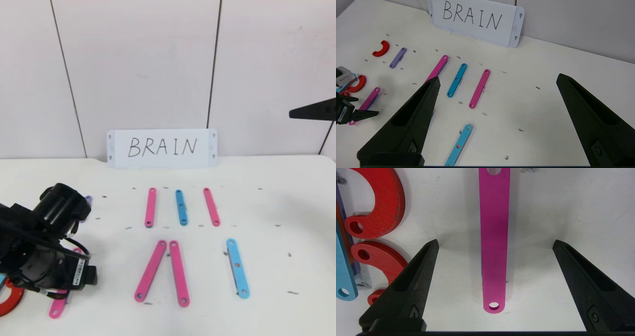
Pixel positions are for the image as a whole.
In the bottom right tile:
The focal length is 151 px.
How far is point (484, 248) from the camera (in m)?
0.12
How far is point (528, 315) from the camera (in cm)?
15.6
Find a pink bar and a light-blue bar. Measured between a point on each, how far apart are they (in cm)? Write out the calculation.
Pink bar: at (494, 238), depth ≈ 11.1 cm
Light-blue bar: at (344, 266), depth ≈ 12.4 cm
Difference across the image ≈ 12.6 cm
Depth difference = 12.4 - 11.1 = 1.3 cm
Total distance = √(difference across the image² + depth difference²) = √(12.6² + 1.3²) = 12.7 cm
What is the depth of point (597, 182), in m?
0.10
